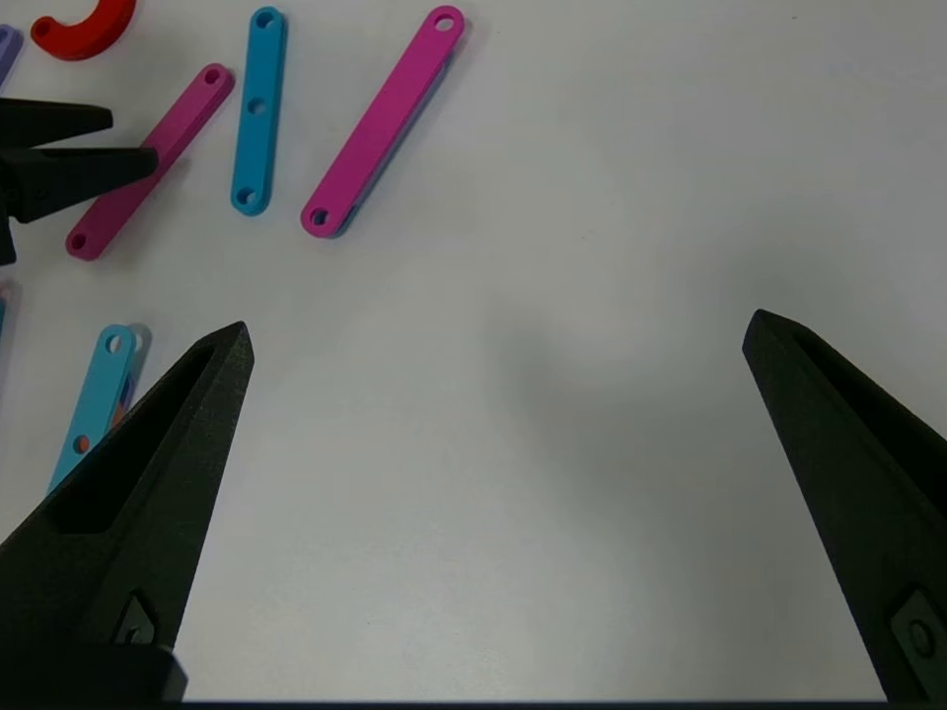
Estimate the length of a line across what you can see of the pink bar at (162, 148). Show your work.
Real span: about 12.7 cm
Edge pixels: (75, 256), (226, 69)
Span in the image = sqrt((226 - 75)^2 + (256 - 69)^2) = 240 px
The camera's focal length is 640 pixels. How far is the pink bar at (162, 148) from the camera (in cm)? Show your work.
Depth = focal length * real span / span in the image = 640 * 12.7 / 240 = 33.9 cm
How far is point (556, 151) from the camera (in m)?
0.298
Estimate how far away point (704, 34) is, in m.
0.295
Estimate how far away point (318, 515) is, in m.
0.283
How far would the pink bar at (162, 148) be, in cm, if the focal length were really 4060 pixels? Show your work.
Depth = focal length * real span / span in the image = 4060 * 12.7 / 240 = 214.8 cm
